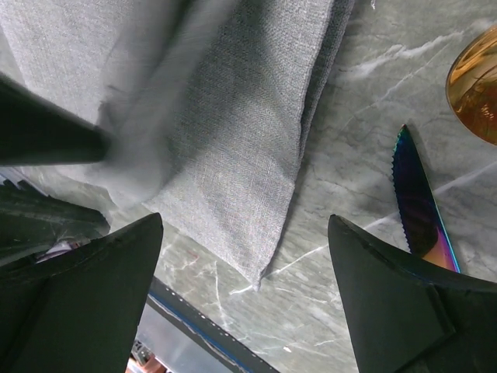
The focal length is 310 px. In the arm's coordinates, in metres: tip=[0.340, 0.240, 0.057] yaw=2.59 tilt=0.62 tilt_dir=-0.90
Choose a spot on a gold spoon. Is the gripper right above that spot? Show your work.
Gold spoon: at (471, 79)
Going straight down, the gripper lands at: (285, 180)
Error right in the image: about 0.067 m
Error up in the image: about 0.078 m
Image right, in the arm's axes = (cos(yaw), sin(yaw)) = (cos(2.59), sin(2.59)) = (-0.852, 0.524)
Image up, in the arm's axes = (-sin(yaw), cos(yaw)) = (-0.524, -0.852)
Move = error right * image right + error up * image up = 0.067 * (-0.852, 0.524) + 0.078 * (-0.524, -0.852) = (-0.098, -0.031) m
New position = tip + move = (0.340, 0.240) + (-0.098, -0.031) = (0.242, 0.209) m
Length of the move = sqrt((-0.098)^2 + (-0.031)^2) = 0.103 m
Lined up (within 0.02 m)? 0.103 >= 0.02, so no
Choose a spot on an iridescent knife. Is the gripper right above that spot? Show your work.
Iridescent knife: at (425, 231)
Going straight down, the gripper lands at: (285, 180)
Error right in the image: about 0.075 m
Error up in the image: about 0.003 m
Image right, in the arm's axes = (cos(yaw), sin(yaw)) = (cos(2.59), sin(2.59)) = (-0.852, 0.524)
Image up, in the arm's axes = (-sin(yaw), cos(yaw)) = (-0.524, -0.852)
Move = error right * image right + error up * image up = 0.075 * (-0.852, 0.524) + 0.003 * (-0.524, -0.852) = (-0.065, 0.037) m
New position = tip + move = (0.340, 0.240) + (-0.065, 0.037) = (0.275, 0.277) m
Length of the move = sqrt((-0.065)^2 + 0.037^2) = 0.075 m
Lined up (within 0.02 m)? 0.075 >= 0.02, so no
